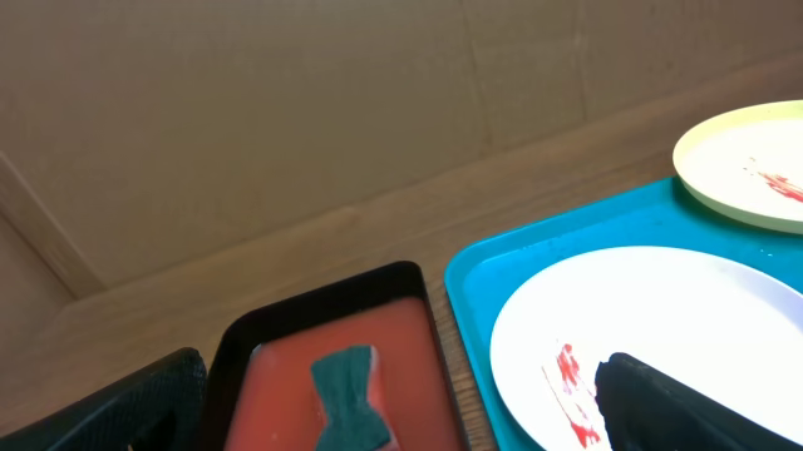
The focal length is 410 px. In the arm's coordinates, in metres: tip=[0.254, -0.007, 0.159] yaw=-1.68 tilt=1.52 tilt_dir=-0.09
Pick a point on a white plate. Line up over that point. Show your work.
White plate: at (653, 312)
Spot straight below the gripper: below the image
Gap right in the image: about 0.133 m
Gap up in the image: about 0.149 m
Image right, in the arm's axes = (cos(yaw), sin(yaw)) = (cos(-1.68), sin(-1.68)) = (-0.109, -0.994)
Image up, in the arm's axes = (-sin(yaw), cos(yaw)) = (0.994, -0.109)
Move = gap right * image right + gap up * image up = 0.133 * (-0.109, -0.994) + 0.149 * (0.994, -0.109) = (0.134, -0.148) m
Target = tip + move = (0.254, -0.007) + (0.134, -0.148) = (0.388, -0.155) m
Distance to move = sqrt(0.134^2 + (-0.148)^2) = 0.200 m
Already lined up (within 0.02 m)? 0.200 >= 0.02, so no
